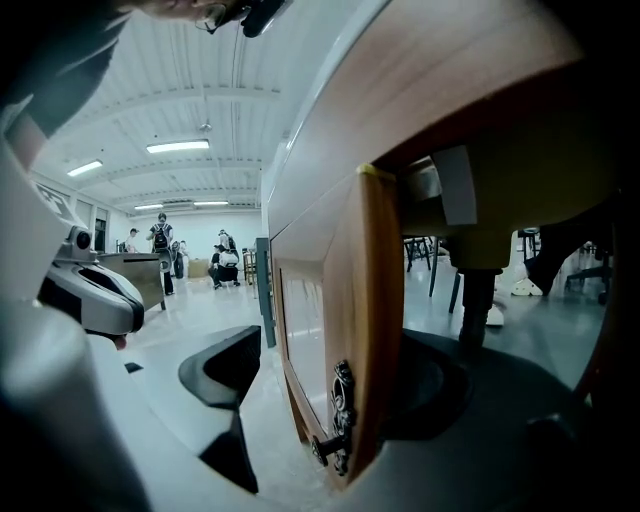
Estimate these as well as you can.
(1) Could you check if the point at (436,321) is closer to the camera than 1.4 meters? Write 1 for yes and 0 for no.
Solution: 1
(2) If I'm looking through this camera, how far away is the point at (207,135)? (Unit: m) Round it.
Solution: 1.91 meters.
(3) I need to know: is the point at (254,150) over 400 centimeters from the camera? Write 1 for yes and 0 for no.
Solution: 0
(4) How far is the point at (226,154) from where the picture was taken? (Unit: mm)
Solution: 2598 millimeters.
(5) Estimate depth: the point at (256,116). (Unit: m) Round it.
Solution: 1.82 meters.
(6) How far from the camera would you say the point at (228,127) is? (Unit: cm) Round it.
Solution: 190 centimeters.
